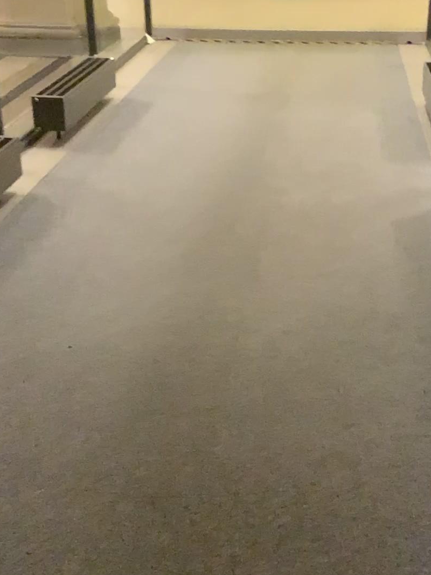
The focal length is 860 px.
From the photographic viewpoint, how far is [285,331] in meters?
3.10

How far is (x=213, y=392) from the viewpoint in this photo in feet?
9.09

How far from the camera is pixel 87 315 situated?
3.26m

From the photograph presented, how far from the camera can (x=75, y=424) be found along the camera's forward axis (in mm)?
2638

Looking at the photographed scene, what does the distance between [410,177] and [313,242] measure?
0.97 metres

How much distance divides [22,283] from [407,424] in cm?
170

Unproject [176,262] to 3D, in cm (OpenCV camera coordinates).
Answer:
(-16, -11, 365)

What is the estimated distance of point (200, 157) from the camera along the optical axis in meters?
4.83

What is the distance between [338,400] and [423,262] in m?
1.10

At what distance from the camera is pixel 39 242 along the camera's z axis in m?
3.88

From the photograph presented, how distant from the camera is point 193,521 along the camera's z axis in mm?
2237

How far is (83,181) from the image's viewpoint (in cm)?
455

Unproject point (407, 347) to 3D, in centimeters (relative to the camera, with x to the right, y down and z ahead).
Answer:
(67, 21, 298)

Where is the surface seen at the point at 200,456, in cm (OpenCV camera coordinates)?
(-4, 48, 247)

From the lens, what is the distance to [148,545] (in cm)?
217
